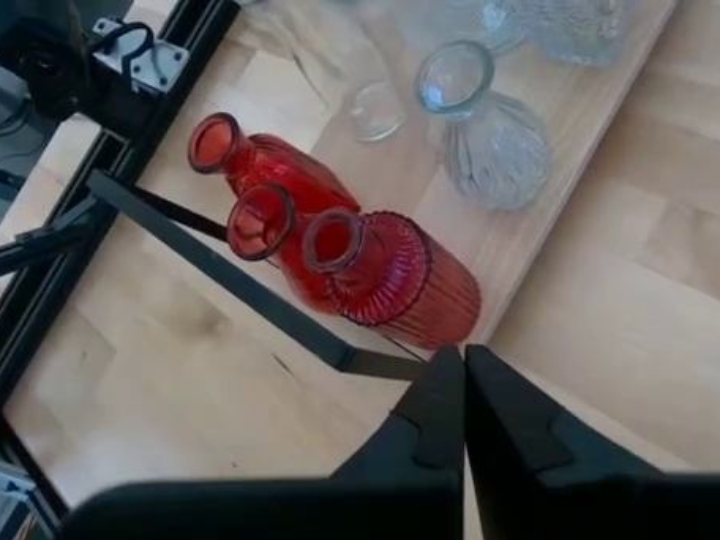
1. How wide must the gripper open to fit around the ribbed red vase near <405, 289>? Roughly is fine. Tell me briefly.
Width-wise, the ribbed red vase near <405, 289> comes in at 6 centimetres.
